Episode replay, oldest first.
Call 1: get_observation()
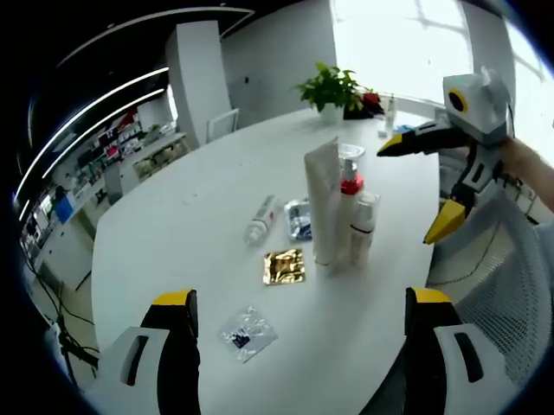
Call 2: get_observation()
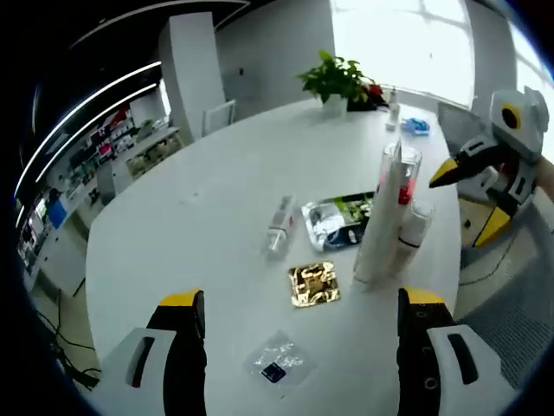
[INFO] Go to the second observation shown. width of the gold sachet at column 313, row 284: 6.3 cm.
